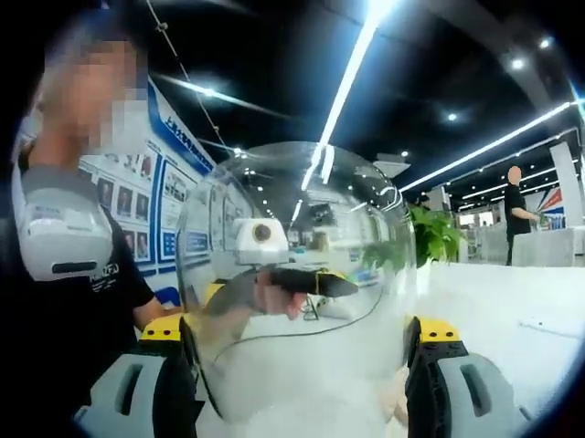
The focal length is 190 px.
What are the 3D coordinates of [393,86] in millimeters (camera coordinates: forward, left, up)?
(1833, -1232, 1834)

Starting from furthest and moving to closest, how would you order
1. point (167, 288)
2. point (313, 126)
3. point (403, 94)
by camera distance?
point (313, 126), point (403, 94), point (167, 288)

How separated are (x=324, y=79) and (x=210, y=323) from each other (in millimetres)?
2600

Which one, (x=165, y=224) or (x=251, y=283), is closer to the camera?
(x=251, y=283)

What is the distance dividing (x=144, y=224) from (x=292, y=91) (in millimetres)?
2308

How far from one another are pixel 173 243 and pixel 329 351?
2.295m

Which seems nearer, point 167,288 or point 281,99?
point 167,288

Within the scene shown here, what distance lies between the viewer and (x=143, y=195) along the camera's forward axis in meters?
1.296

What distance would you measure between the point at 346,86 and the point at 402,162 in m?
2.442

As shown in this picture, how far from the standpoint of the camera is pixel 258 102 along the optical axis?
89.84 inches

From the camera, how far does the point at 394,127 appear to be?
2670 mm

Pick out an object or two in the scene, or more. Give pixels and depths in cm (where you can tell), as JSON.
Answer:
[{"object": "green plant", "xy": [434, 233], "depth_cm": 45.3}, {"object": "dome cover", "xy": [302, 274]}]

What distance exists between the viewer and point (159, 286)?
1458mm

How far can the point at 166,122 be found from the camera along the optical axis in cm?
156.4

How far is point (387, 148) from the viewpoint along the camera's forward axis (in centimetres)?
327.9

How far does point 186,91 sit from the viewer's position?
1.661 metres

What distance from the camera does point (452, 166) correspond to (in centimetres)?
326.9

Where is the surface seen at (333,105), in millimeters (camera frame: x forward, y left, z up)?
(2034, -410, 1480)
